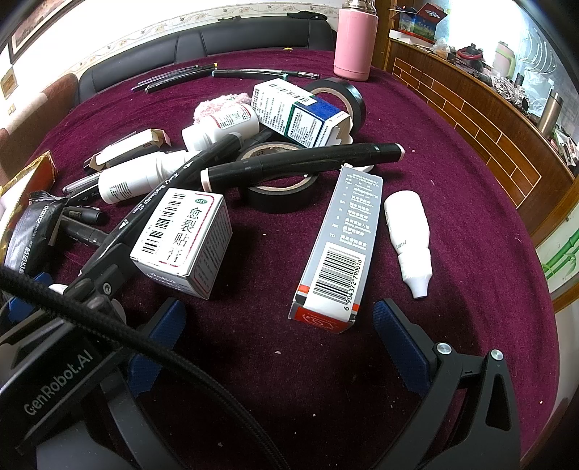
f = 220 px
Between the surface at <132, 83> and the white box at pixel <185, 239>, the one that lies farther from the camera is the surface at <132, 83>.
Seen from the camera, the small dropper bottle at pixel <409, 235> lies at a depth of eleven centimetres.
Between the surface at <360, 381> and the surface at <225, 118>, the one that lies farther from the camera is the surface at <225, 118>.
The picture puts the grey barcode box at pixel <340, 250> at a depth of ten centimetres.
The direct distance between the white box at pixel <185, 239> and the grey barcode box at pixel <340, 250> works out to seven centimetres.
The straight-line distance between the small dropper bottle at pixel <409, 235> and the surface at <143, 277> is sixteen centimetres.
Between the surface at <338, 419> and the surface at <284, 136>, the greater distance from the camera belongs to the surface at <284, 136>.
